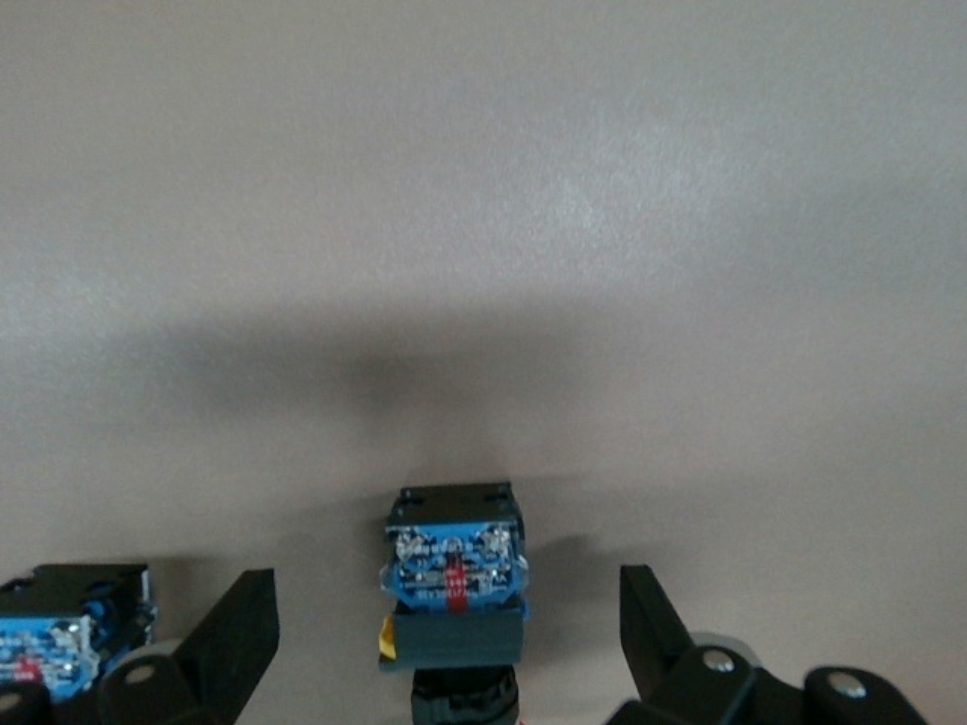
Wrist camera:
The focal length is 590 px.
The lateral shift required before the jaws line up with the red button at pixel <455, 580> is 3 millimetres to the right.
